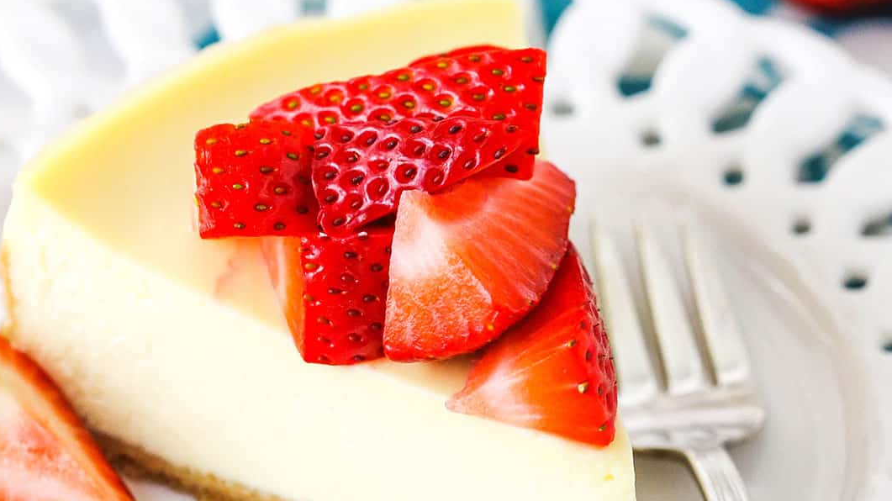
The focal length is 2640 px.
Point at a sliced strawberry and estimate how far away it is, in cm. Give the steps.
Position in the image: (435, 95)
Edge pixels: (251, 113), (541, 92)
Span in the image = sqrt((541 - 251)^2 + (113 - 92)^2) = 291 px
Physical span ≈ 4.3 cm
Distance from the camera = focal length * physical span / span in the image = 2640 * 4.3 / 291 = 39.0 cm
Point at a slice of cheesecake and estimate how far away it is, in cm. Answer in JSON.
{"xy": [248, 377], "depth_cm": 40.3}
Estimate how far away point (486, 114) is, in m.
0.385
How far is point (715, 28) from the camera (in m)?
0.466
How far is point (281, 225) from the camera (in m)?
0.387
